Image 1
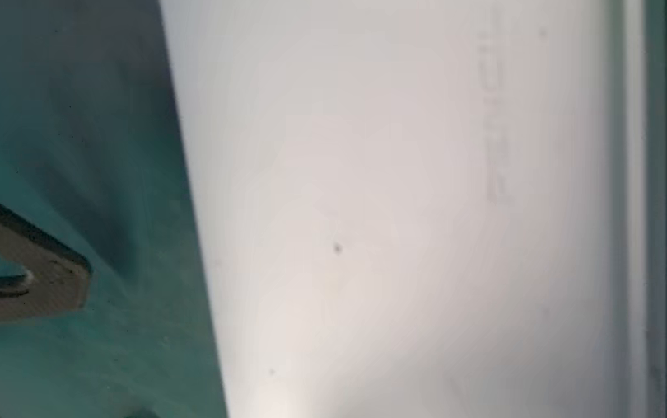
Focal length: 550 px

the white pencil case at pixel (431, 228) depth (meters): 0.08
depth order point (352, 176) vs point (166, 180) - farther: point (166, 180)
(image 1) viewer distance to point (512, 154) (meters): 0.07
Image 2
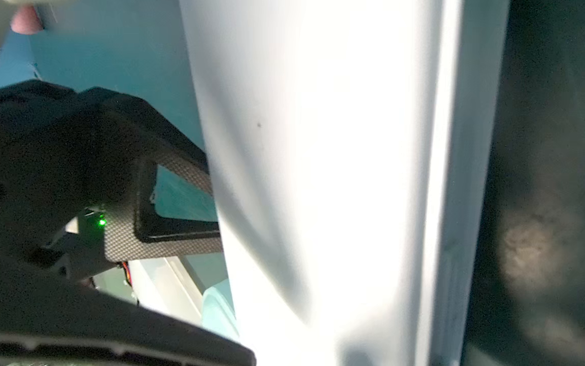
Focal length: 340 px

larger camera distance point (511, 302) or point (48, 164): point (48, 164)
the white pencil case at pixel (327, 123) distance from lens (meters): 0.07
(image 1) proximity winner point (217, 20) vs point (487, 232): point (487, 232)
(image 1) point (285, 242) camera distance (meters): 0.11
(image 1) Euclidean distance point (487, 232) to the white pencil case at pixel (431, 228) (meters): 0.01
